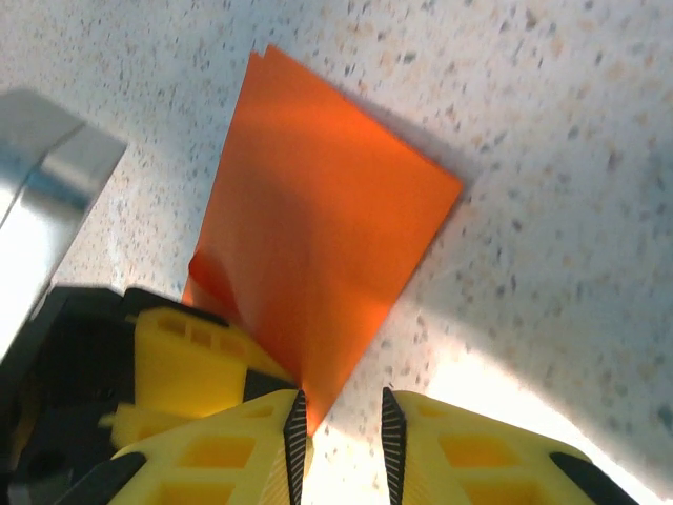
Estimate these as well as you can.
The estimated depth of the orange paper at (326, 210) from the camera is 5.3 inches.
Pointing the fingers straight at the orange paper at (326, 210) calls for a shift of 0.2 inches left and 1.0 inches up.
